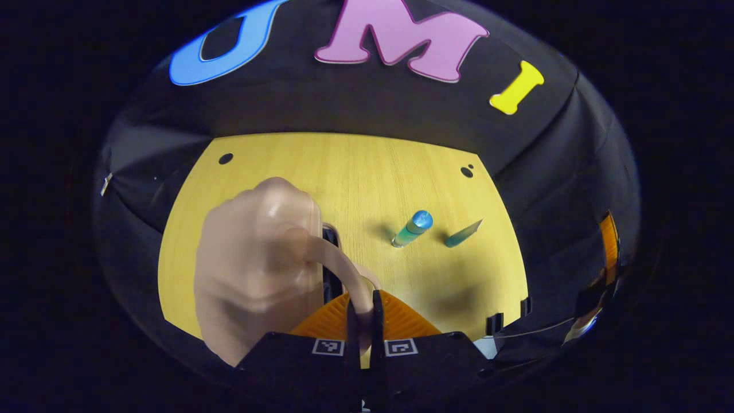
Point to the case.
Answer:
[258, 269]

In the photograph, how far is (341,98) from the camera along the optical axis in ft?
1.30

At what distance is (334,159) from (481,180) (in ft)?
1.88

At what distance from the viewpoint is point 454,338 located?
61 millimetres

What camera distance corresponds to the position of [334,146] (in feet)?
1.82

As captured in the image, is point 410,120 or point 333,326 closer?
point 333,326

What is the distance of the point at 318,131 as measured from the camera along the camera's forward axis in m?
0.53

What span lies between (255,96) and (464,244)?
74.2cm

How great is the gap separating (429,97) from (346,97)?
0.746 ft

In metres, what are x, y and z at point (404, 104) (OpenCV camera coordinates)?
(0.108, -0.337, 0.425)

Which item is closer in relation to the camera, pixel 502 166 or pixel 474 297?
pixel 474 297

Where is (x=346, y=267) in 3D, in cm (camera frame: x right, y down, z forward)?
(-1.4, 4.6, 12.5)

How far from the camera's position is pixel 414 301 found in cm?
35.5

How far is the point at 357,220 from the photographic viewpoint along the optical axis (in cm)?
43.9

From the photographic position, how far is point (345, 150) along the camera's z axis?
55.6cm

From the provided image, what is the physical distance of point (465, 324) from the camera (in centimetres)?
33.5

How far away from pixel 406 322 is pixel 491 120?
68.8 cm

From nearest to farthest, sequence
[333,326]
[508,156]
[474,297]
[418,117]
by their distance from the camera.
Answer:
[333,326] → [474,297] → [418,117] → [508,156]
